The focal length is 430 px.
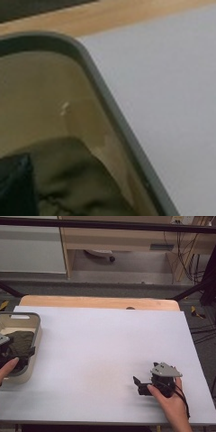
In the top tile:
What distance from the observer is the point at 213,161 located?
28.9 centimetres

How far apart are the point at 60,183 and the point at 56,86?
11.1 cm

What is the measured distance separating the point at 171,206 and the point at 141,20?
1.110ft

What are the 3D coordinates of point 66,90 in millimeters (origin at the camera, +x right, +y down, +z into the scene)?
(-24, -11, 278)

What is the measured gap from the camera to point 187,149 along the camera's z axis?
0.301m

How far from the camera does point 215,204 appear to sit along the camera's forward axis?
262 millimetres

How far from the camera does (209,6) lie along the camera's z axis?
441mm

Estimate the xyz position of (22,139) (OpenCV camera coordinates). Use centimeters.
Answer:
(-5.6, 2.2, 30.1)

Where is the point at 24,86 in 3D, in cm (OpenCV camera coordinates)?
(-5.0, -1.3, 27.9)

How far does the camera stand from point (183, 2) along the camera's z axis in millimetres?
489

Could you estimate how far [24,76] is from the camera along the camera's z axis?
0.276 meters

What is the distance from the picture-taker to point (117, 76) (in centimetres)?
37.3

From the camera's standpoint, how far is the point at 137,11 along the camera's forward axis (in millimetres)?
488

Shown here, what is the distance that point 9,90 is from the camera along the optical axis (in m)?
0.279
